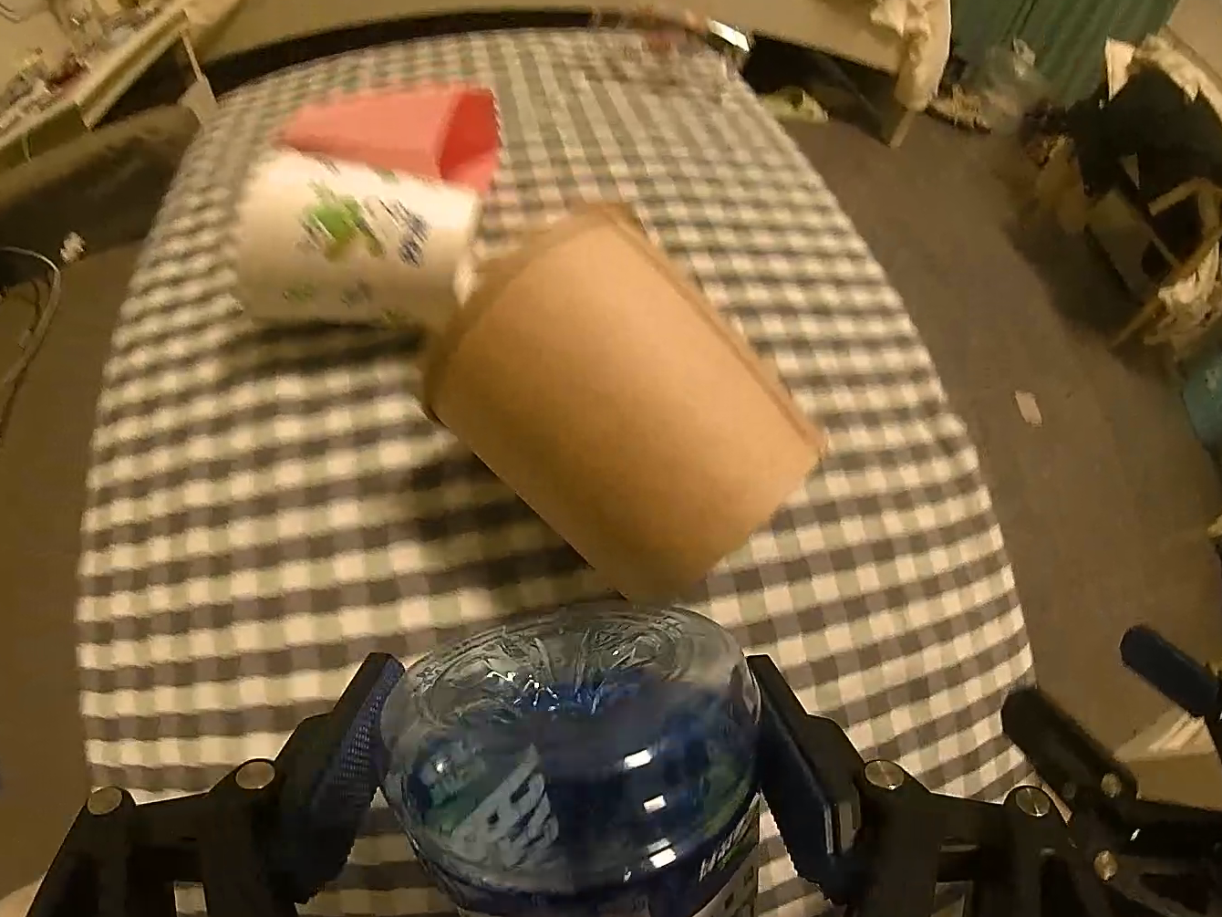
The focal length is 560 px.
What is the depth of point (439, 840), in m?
0.074
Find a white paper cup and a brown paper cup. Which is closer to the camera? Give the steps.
White paper cup: at (337, 241), depth ≈ 15.9 cm
Brown paper cup: at (585, 372), depth ≈ 12.5 cm
Compare the depths: 12.5 < 15.9
Closer: brown paper cup
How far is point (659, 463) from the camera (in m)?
0.124
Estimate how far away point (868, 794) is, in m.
0.070
